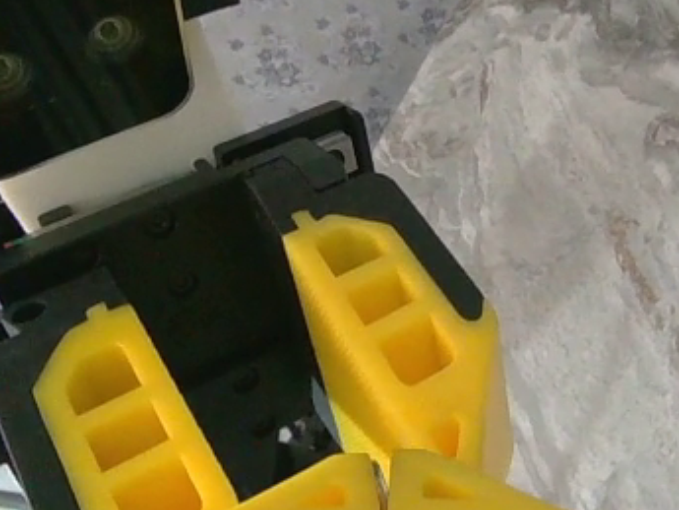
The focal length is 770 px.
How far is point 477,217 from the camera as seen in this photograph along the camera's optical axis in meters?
0.551

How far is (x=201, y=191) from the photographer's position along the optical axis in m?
0.146

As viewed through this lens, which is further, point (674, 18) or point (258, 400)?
point (674, 18)

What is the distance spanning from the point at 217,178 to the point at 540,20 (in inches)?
19.08

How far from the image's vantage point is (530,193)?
512 millimetres

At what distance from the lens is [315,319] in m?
0.135

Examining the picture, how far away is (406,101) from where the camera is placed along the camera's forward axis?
70.0 cm

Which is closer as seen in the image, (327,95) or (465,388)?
(465,388)

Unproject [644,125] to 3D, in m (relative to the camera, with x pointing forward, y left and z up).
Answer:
(0.447, -0.183, 0.078)

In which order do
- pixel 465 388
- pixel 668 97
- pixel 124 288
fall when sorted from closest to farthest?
pixel 465 388 < pixel 124 288 < pixel 668 97

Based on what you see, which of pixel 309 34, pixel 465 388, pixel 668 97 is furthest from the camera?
pixel 309 34

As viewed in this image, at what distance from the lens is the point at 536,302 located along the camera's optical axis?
0.472 meters

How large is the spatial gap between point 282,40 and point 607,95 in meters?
0.346

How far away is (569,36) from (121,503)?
0.504m

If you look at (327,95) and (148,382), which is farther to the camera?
(327,95)

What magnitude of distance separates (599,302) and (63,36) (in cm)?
37.4

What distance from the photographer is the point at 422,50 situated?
30.45 inches

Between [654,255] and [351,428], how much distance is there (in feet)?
1.077

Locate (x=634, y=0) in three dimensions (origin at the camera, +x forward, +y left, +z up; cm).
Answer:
(49.0, -19.6, 16.8)

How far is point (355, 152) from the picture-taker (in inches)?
7.08

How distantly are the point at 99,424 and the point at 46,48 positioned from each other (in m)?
0.057

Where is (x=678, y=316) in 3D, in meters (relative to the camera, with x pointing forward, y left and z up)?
(0.384, -0.172, -0.031)

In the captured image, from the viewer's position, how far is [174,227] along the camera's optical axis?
14.6 centimetres
